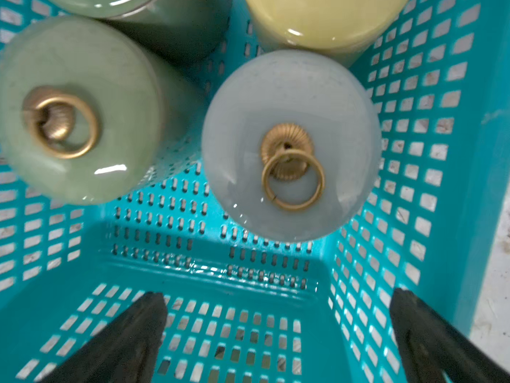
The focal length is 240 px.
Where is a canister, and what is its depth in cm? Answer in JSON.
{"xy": [97, 114], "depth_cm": 10.1}
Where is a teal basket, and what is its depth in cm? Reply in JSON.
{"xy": [278, 311], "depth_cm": 19.2}
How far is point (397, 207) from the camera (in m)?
0.128
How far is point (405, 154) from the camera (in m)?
0.126
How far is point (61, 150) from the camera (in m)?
0.102
